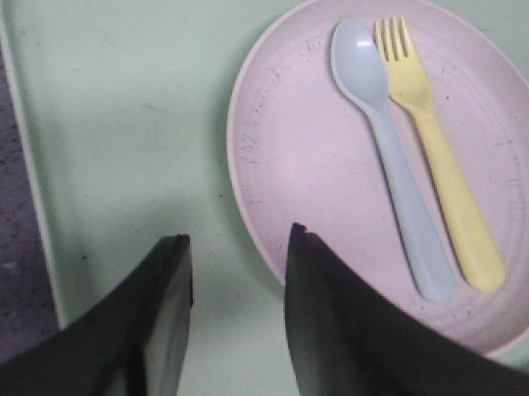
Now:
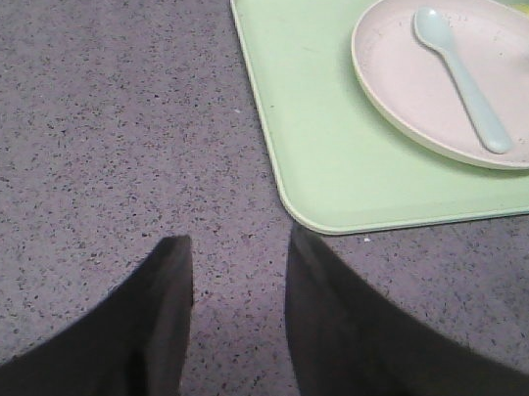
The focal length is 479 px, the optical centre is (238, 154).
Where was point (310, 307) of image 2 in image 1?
on the gripper
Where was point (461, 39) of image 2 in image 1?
[397, 74]
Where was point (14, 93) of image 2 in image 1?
out of view
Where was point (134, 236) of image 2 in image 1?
out of view
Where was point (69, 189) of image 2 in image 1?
out of view
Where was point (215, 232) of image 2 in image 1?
out of view
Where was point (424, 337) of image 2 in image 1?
on the gripper
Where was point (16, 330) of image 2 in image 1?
out of view
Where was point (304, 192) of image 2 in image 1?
out of view
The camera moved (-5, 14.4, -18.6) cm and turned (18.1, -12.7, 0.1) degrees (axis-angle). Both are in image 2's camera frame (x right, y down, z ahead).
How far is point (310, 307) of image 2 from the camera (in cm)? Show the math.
Match in image 1: it moves with the camera, so can't triangulate
Depth by eye: about 9.7 cm
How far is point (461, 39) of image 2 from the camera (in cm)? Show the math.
Match in image 1: (397, 74)
Lens distortion: small
Corrected for the turn = (397, 74) rotated by (-18.1, 12.7, -0.1) degrees = (527, 226)
Disparity in y = 226 - 39 = 187 px
Pixels from centre = 226 - 154 = 72 px
Depth = (focal length * move down - pixels from centre * move ahead) / disparity = (479 * 14.4 - 72 * (-18.6)) / 187 = (6897.6 - (-1339.2)) / 187 = 8236.8 / 187 = 44.0 cm
